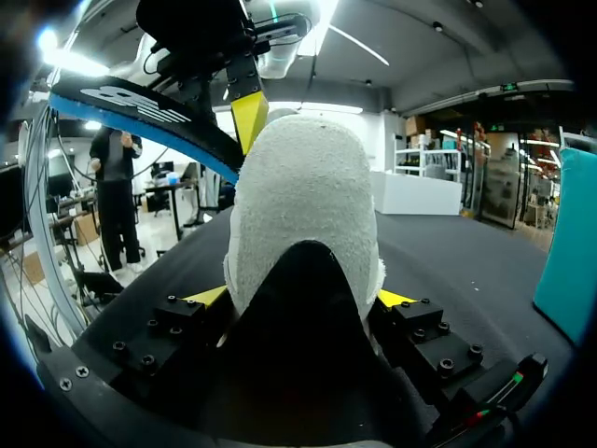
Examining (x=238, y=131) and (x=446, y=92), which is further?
(x=446, y=92)

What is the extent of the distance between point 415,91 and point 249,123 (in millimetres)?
4865

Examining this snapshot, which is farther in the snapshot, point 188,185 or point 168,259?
point 188,185

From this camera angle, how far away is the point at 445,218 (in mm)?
422

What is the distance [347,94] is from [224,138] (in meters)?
5.188

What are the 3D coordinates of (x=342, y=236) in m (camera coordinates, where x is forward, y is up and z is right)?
(0.070, -0.006, 0.015)

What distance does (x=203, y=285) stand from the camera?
6.27 inches

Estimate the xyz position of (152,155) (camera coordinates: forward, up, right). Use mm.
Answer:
(4061, 1760, -4005)

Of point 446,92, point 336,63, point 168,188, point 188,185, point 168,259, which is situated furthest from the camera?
point 336,63

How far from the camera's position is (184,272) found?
0.585 ft

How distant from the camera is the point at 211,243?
0.260 metres

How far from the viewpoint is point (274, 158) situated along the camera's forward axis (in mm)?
70

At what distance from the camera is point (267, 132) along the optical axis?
7.2 cm

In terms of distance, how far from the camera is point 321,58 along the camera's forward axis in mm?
2999

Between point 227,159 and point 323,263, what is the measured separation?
0.076 meters

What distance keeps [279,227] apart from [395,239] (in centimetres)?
26.6

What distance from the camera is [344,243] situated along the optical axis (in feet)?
0.229

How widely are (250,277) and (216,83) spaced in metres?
5.435

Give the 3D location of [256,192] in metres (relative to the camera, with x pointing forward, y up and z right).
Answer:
(0.071, 0.010, -0.016)

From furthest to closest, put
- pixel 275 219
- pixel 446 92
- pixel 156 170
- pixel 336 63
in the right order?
pixel 156 170
pixel 336 63
pixel 446 92
pixel 275 219

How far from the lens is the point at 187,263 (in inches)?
7.71

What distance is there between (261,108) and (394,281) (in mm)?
183

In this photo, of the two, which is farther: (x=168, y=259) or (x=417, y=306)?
(x=168, y=259)
